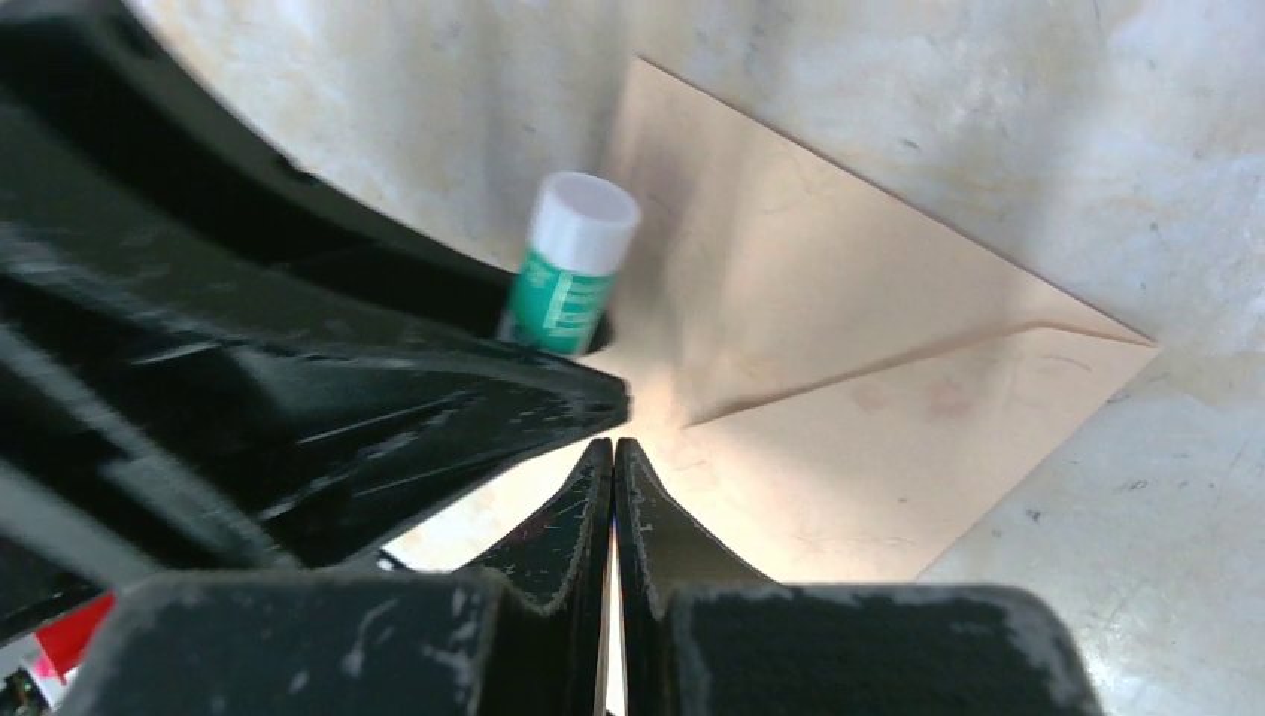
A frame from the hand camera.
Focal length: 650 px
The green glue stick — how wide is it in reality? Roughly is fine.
2 cm
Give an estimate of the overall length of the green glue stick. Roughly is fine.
4 cm
